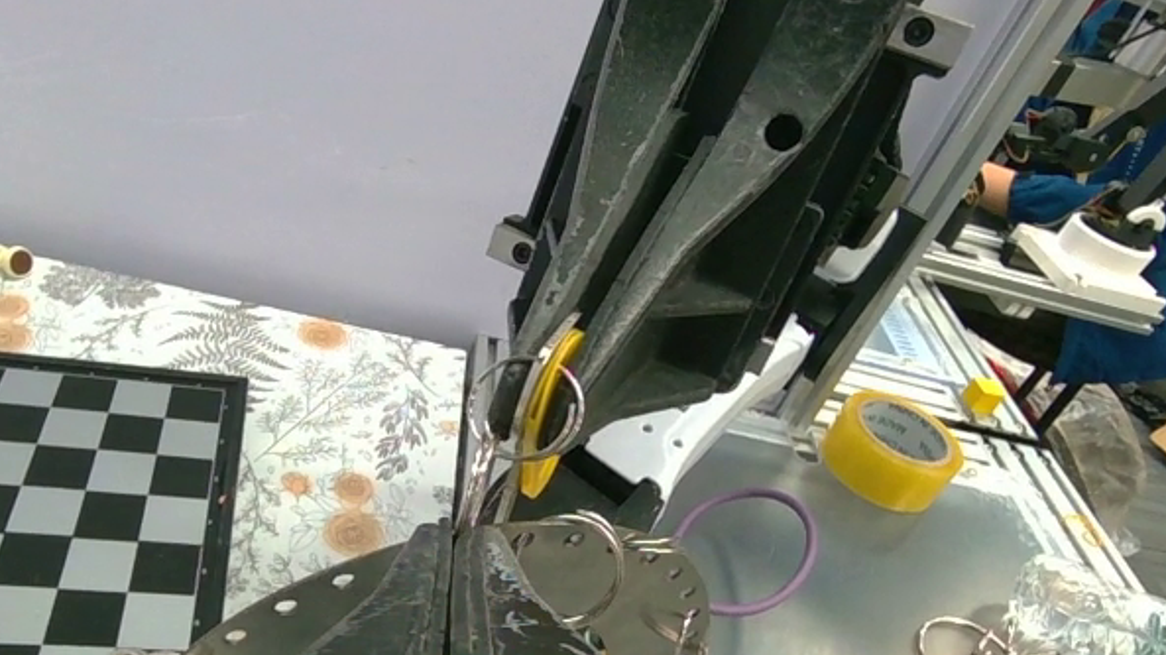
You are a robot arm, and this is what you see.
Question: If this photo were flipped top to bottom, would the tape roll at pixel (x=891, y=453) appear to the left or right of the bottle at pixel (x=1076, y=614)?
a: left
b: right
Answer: a

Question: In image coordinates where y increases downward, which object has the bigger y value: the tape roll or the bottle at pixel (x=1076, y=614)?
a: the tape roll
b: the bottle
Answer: b

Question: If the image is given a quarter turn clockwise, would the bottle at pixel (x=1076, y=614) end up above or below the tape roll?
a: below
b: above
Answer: a

